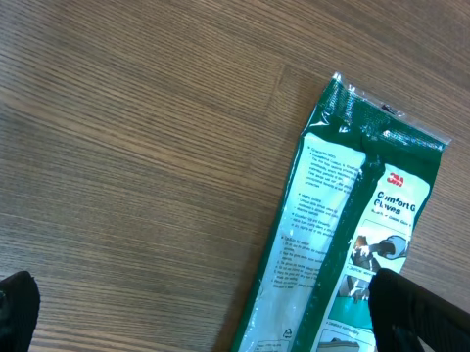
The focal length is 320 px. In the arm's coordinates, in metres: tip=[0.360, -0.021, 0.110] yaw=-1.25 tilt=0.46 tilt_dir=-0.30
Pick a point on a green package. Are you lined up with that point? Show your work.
Green package: at (367, 153)
Spot straight below the gripper: (150, 210)
Offset right in the picture ≈ 0.163 m
Offset up in the picture ≈ 0.041 m
Picture right, in the arm's axes = (cos(yaw), sin(yaw)) = (cos(-1.25), sin(-1.25)) = (0.315, -0.949)
Picture up, in the arm's axes = (-sin(yaw), cos(yaw)) = (0.949, 0.315)
Move = offset right * picture right + offset up * picture up = 0.163 * (0.315, -0.949) + 0.041 * (0.949, 0.315) = (0.090, -0.142) m
Goal = tip + move = (0.360, -0.021) + (0.090, -0.142) = (0.450, -0.163) m
Distance to move = sqrt(0.090^2 + (-0.142)^2) = 0.168 m
Lined up (within 0.02 m)? 0.168 >= 0.02, so no
